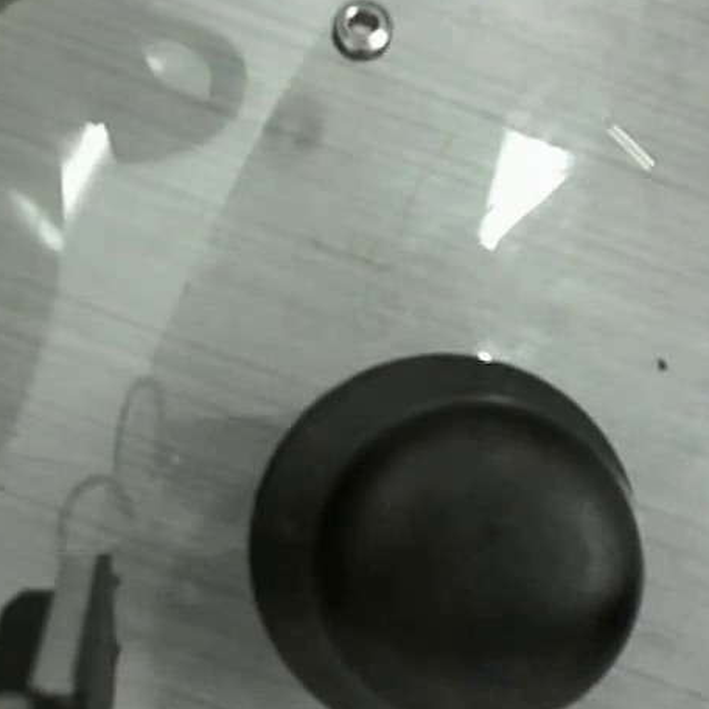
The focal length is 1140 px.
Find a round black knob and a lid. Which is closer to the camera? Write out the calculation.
Round black knob: pixel (448, 560), depth ≈ 17.1 cm
Lid: pixel (434, 272), depth ≈ 20.8 cm
Compare the depths: 17.1 < 20.8
Answer: round black knob
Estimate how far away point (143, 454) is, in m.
0.209
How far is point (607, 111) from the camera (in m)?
0.207
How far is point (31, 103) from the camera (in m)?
0.208
